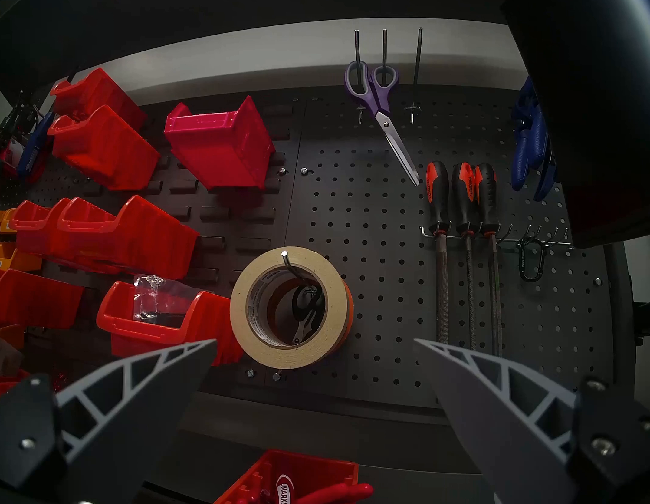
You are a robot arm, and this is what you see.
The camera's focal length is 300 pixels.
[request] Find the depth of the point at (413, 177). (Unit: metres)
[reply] 0.345 m
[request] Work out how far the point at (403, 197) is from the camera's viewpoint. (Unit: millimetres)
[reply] 423 mm
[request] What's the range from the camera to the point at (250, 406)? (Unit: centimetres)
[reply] 36.3 cm
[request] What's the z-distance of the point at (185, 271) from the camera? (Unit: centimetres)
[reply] 42.0 cm
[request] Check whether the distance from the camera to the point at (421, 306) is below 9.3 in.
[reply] no
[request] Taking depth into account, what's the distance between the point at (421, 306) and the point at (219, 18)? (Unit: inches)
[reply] 27.1 in
